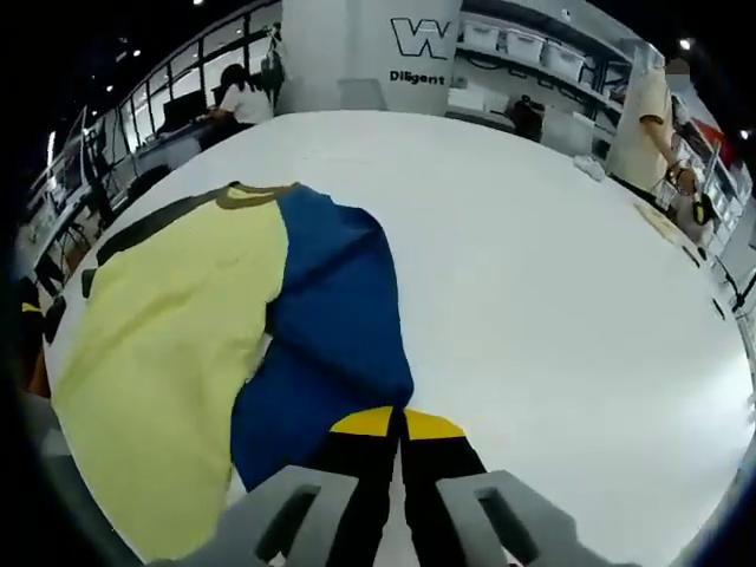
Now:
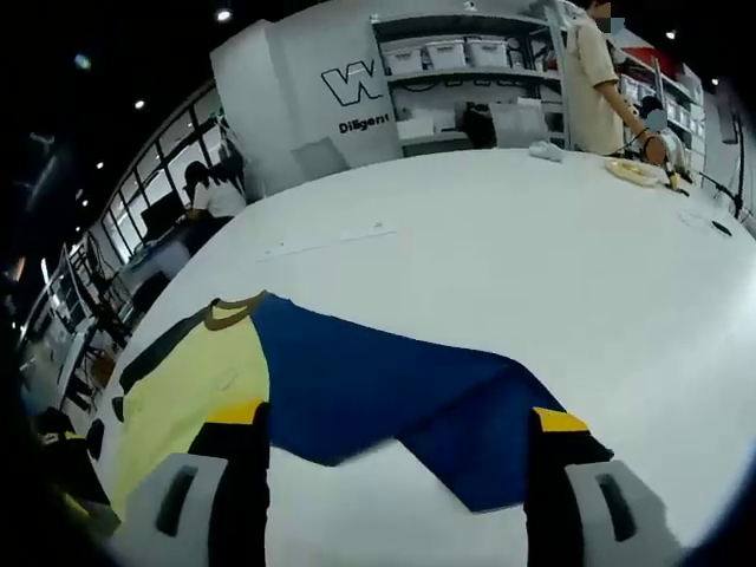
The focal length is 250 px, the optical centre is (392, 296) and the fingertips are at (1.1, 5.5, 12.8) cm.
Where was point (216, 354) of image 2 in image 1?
[225, 232]
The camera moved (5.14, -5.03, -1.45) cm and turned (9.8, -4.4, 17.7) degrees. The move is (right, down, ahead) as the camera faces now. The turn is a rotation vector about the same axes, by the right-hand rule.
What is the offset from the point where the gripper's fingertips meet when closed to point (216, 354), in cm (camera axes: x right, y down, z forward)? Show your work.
In image 1: (225, 232)
Lens distortion: too large to triangulate
Depth by eye: about 25.4 cm
Right of the camera: about -22.3 cm
Down from the camera: about 7.4 cm
Offset = (right, down, depth) - fingertips = (-22.3, 7.4, 25.4) - (1.1, 5.5, 12.8) = (-23.4, 1.9, 12.6) cm
Is that point where the fingertips would close? no
